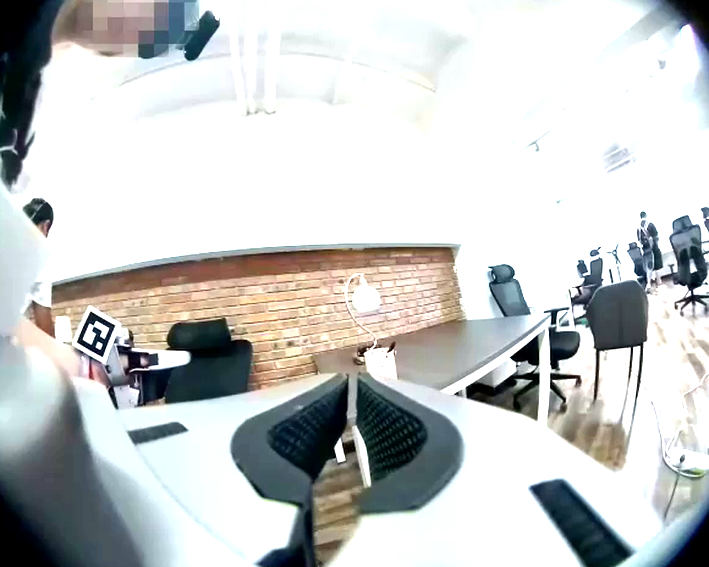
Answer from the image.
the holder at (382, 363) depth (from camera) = 48 cm
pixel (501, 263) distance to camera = 198 cm
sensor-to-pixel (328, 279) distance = 126 cm
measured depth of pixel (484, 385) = 136 cm
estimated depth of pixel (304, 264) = 123 cm
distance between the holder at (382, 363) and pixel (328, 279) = 86 cm
